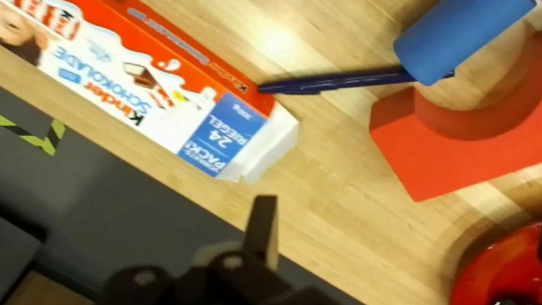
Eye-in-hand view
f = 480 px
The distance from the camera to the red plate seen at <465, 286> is 0.413 m.
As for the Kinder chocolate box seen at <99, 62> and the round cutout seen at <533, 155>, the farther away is the Kinder chocolate box.
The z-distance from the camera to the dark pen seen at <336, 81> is 0.341 m.
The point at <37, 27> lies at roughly 0.338 m from the camera.
